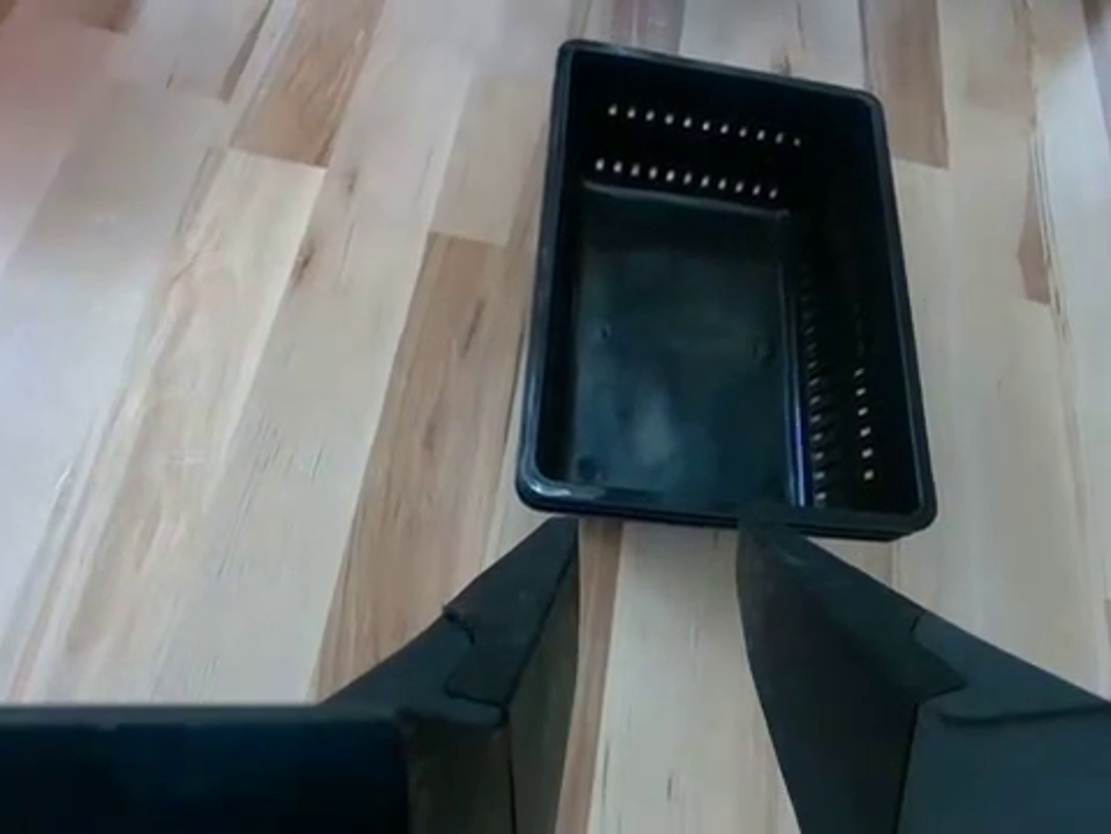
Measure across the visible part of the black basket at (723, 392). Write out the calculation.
Actual size ≈ 11.3 cm
Opposite edges: (538, 273), (907, 309)
Size in the image = √((907 - 538)² + (309 - 273)²) = 371 px
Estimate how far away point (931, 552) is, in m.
0.27
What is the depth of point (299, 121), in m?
0.30
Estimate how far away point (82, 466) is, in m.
0.23
